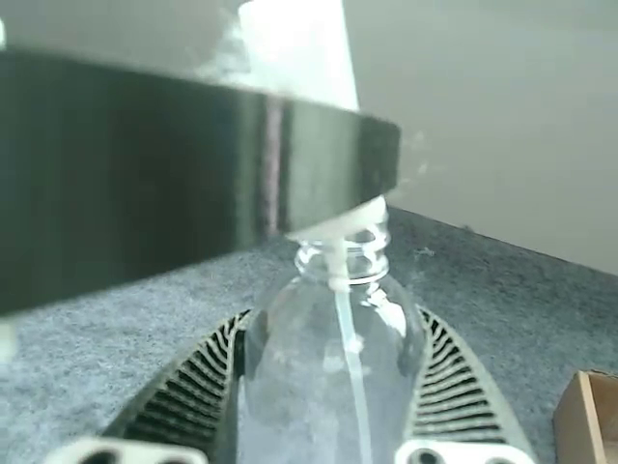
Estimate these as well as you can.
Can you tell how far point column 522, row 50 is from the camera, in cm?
38cm.
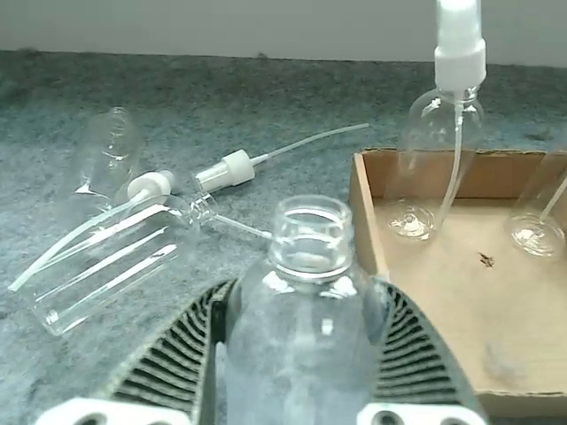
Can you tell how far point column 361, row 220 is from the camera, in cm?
25cm.
